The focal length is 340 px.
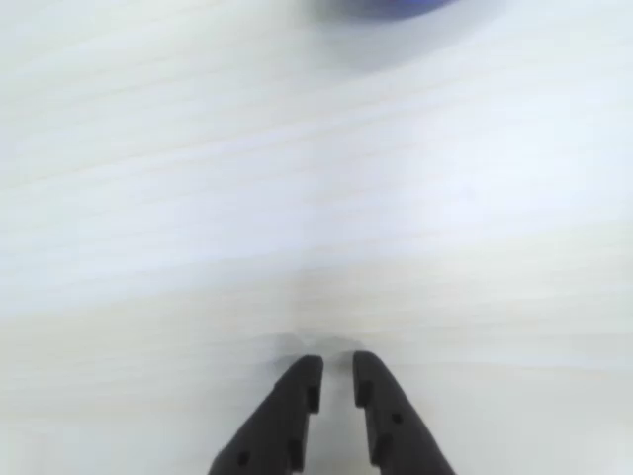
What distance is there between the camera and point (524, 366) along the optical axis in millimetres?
122
